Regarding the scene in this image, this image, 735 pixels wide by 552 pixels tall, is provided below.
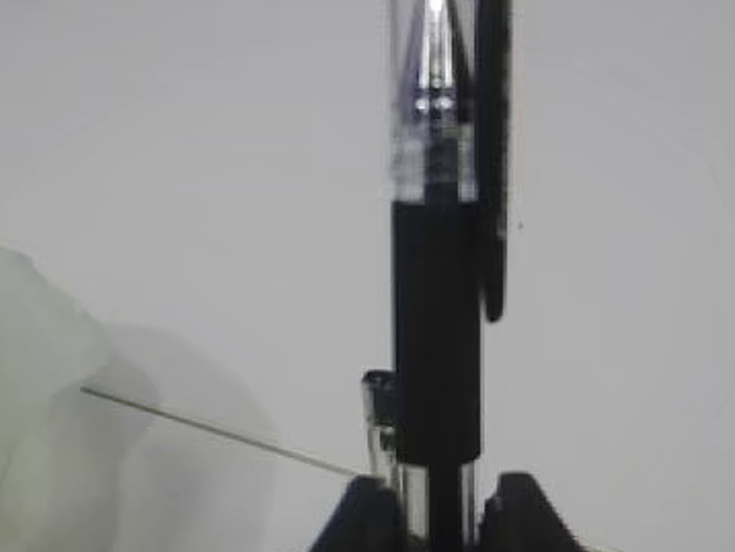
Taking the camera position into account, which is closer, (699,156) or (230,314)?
(230,314)

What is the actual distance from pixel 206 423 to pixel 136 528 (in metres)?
0.049

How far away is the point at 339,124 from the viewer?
556 mm

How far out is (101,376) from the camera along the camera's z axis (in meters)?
0.385

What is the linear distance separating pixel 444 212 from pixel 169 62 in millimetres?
585

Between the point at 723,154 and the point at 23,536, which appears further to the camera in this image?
the point at 723,154

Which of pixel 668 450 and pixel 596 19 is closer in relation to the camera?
pixel 668 450

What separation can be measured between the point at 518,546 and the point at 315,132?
0.469 meters

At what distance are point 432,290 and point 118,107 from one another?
0.531 metres

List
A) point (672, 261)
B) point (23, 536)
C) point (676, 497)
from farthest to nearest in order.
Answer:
point (672, 261) > point (676, 497) > point (23, 536)

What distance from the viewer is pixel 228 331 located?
0.401 metres

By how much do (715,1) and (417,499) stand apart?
2.090ft

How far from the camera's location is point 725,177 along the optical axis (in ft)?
1.520

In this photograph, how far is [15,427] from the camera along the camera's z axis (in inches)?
13.00

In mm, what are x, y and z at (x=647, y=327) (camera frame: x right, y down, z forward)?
(106, 19, 374)

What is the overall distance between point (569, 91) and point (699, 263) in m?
0.188

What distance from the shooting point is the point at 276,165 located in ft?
1.711

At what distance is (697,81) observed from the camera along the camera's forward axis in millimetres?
558

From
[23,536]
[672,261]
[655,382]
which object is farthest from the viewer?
[672,261]

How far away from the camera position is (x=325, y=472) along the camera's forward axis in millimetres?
328

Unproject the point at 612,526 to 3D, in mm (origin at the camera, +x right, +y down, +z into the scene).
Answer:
(73, 75, 294)

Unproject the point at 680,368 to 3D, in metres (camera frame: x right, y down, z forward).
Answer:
(0.112, 0.033, 0.352)

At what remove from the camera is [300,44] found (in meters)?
0.666
